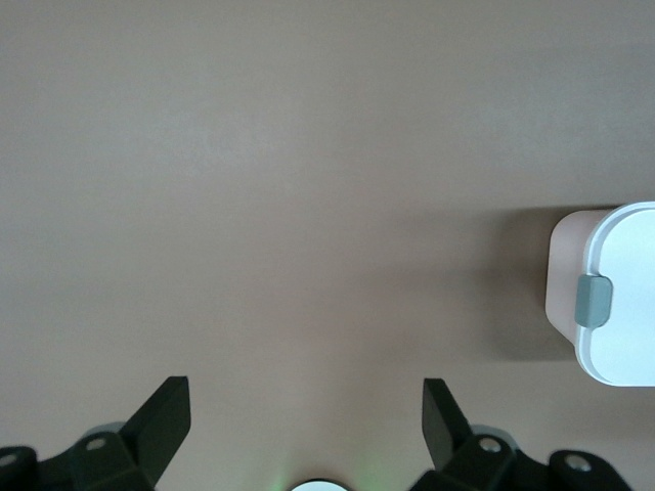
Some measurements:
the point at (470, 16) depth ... 56.5 centimeters
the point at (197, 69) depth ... 58.4 centimeters
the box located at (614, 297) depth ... 48.0 centimeters
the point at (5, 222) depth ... 63.2 centimeters
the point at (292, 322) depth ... 66.0 centimeters
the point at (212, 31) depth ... 57.3 centimeters
